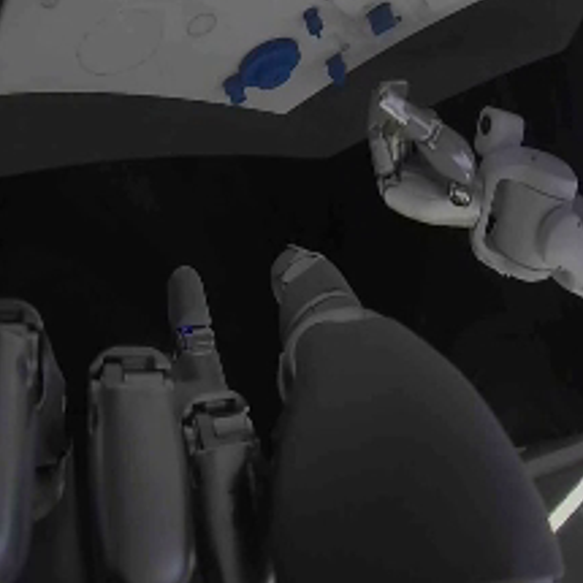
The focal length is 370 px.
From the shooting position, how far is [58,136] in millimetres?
293

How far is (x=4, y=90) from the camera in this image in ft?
0.640

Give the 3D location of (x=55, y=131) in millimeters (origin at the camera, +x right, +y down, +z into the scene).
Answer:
(-214, -123, 283)

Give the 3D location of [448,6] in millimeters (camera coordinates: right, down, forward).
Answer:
(171, -254, 341)

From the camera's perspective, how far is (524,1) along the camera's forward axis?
0.362 m

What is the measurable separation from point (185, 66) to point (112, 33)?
90mm

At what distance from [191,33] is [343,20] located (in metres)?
0.151

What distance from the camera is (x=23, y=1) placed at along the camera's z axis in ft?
0.476

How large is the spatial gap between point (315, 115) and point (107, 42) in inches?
15.76

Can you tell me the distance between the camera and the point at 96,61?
0.227 m

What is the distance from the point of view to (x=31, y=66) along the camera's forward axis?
193 millimetres

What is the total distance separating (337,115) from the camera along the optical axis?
0.605m

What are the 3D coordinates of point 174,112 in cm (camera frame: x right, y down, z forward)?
(-12.4, -15.8, 37.0)

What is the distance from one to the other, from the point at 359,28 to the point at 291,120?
0.227 metres

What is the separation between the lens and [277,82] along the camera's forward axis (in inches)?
13.91

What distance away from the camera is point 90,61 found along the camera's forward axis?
0.224 meters

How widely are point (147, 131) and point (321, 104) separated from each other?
0.270 meters
